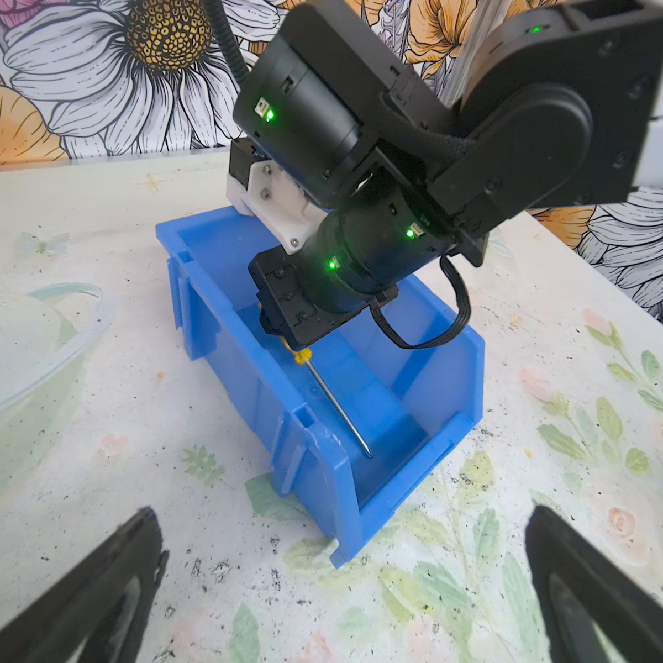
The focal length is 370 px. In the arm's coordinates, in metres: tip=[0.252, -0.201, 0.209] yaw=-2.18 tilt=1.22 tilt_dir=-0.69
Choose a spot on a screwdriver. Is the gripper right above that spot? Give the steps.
Screwdriver: at (340, 409)
Going straight down, the gripper lands at: (269, 630)
Gap right in the picture ≈ 0.043 m
Gap up in the picture ≈ 0.150 m
Picture right, in the arm's axes = (cos(yaw), sin(yaw)) = (cos(-2.18), sin(-2.18)) = (-0.572, -0.820)
Picture up, in the arm's axes = (-sin(yaw), cos(yaw)) = (0.820, -0.572)
Move = gap right × picture right + gap up × picture up = 0.043 × (-0.572, -0.820) + 0.150 × (0.820, -0.572) = (0.098, -0.121) m
New position = tip + move = (0.252, -0.201) + (0.098, -0.121) = (0.350, -0.322) m
Distance to move = √(0.098² + (-0.121)²) = 0.156 m
Lined up (within 0.02 m)? 0.156 ≥ 0.02, so no
